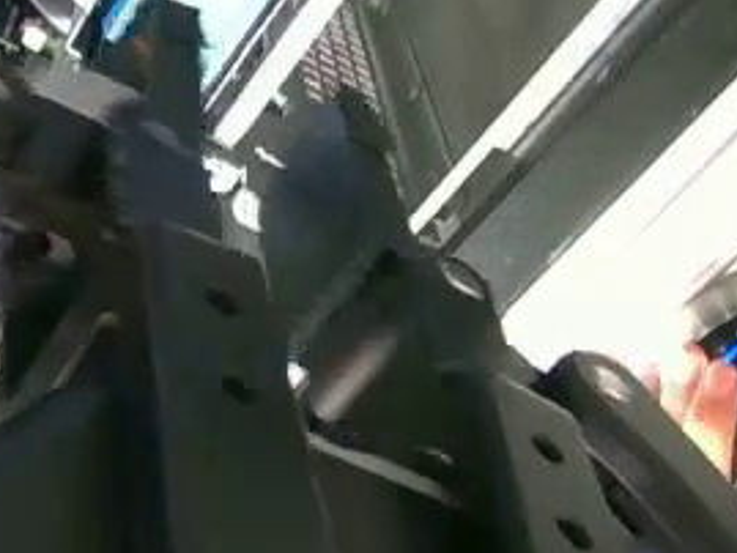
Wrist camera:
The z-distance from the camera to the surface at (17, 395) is 100 mm.
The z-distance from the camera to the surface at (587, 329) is 479 mm.
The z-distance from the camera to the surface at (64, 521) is 71 mm.
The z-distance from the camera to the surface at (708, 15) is 192 mm.
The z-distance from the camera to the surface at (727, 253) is 461 mm.
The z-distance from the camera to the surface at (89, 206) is 106 mm.
